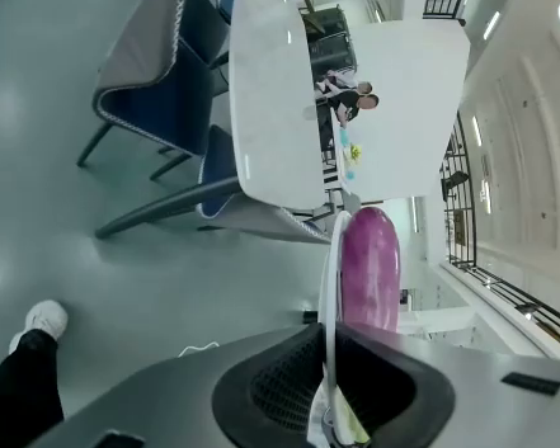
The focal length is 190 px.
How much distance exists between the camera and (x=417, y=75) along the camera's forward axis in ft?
8.54

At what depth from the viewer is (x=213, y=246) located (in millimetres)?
1288

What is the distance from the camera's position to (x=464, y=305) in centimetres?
209.4

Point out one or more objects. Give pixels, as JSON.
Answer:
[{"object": "eggplant", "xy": [370, 269]}, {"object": "plate", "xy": [329, 276]}]

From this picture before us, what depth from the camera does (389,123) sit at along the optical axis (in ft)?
9.71

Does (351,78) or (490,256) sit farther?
(490,256)

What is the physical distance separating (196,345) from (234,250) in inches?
27.41

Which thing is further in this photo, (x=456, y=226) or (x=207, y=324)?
(x=456, y=226)

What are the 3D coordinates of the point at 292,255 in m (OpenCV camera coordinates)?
(0.151, 0.395, 2.372)

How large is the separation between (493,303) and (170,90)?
3865 mm

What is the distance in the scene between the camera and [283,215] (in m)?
0.51

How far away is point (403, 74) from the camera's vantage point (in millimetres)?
2720

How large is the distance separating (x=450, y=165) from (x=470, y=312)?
14.338 ft

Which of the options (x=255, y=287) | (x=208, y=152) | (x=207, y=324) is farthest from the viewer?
(x=255, y=287)

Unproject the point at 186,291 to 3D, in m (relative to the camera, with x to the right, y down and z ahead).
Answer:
(-0.542, 0.371, 1.045)

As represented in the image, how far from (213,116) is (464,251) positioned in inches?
246.19

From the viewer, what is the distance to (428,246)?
389.8 centimetres

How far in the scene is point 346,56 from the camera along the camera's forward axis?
257.5 centimetres
